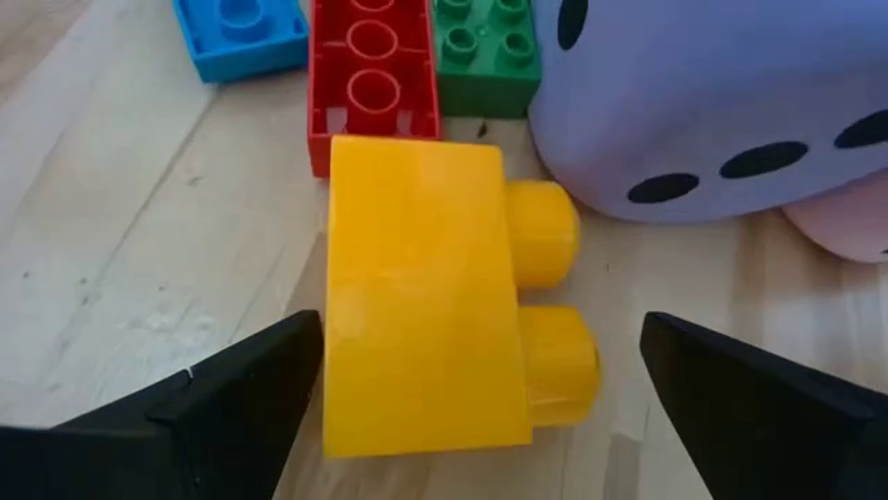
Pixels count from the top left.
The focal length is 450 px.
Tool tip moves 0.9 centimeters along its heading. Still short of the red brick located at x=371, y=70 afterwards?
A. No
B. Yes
B
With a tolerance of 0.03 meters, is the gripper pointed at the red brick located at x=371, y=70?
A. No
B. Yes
A
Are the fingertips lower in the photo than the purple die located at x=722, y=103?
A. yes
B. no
A
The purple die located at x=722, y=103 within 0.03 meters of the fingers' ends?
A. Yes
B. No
B
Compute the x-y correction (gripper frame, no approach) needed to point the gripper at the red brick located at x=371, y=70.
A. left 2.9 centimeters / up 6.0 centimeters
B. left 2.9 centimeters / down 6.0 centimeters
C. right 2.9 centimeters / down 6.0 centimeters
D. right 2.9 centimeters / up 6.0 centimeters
A
